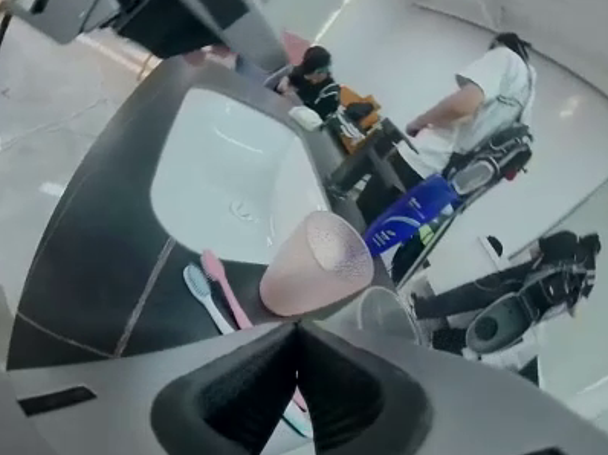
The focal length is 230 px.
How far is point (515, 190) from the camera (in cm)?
182.9
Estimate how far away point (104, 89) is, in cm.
126.3
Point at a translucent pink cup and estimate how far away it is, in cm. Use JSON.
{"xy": [315, 264], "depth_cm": 17.4}
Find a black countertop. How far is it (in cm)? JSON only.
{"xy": [92, 264], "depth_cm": 14.6}
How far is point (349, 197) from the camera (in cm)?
50.6
